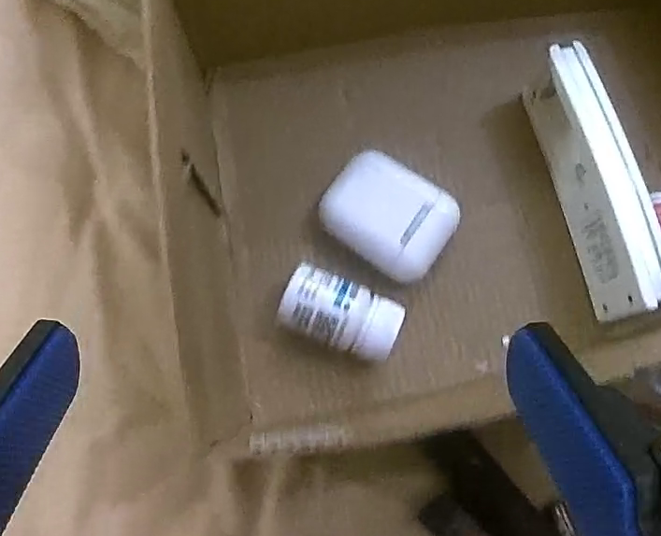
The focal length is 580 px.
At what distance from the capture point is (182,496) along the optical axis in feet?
0.742

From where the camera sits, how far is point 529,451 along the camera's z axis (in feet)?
0.755

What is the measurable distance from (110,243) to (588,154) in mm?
212

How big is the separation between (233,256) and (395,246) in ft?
0.233

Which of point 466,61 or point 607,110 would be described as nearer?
point 607,110

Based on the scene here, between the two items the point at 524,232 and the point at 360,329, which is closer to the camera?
the point at 360,329

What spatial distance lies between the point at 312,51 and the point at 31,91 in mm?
153

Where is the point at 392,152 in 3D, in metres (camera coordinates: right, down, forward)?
(0.029, -0.053, 0.260)

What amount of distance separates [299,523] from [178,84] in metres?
0.180

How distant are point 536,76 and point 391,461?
19.7 cm

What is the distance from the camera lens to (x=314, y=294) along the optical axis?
223mm

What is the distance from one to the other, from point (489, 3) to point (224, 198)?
0.162 m

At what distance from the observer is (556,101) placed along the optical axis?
0.761 ft

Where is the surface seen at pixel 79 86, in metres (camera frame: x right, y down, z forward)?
(-0.130, -0.091, 0.267)

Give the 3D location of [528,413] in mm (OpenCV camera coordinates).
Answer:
(37, 29, 103)

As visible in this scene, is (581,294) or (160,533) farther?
(581,294)

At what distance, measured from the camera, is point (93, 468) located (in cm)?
22.8

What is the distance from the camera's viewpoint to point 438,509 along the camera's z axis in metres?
0.222

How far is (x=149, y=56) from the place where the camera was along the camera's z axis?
0.515 ft

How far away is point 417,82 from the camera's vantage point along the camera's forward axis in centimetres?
26.7

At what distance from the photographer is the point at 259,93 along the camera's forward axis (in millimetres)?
266
